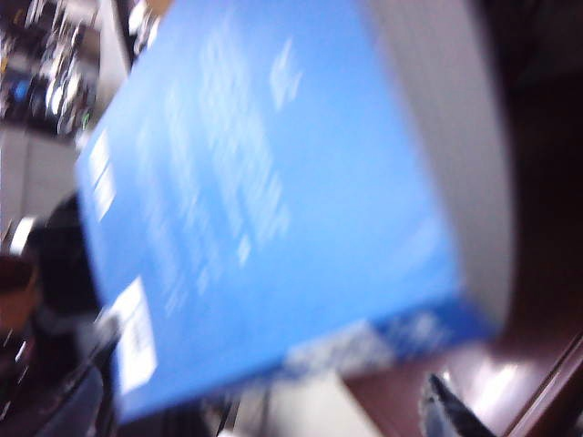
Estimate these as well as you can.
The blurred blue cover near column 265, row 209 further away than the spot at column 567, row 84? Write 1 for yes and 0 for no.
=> 0
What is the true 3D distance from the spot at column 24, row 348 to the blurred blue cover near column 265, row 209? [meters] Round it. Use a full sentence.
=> Taking depth into account, the spot at column 24, row 348 and the blurred blue cover near column 265, row 209 are 0.23 meters apart.
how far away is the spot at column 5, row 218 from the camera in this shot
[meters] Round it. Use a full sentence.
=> The camera is separated from the spot at column 5, row 218 by 2.12 meters.
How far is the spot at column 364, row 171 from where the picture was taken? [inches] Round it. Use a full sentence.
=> In camera coordinates, the spot at column 364, row 171 has a depth of 5 inches.
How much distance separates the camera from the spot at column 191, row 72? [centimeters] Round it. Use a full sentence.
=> The depth of the spot at column 191, row 72 is 20 centimeters.
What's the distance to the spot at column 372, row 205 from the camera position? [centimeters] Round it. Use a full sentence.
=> From the lens, the spot at column 372, row 205 is about 13 centimeters away.
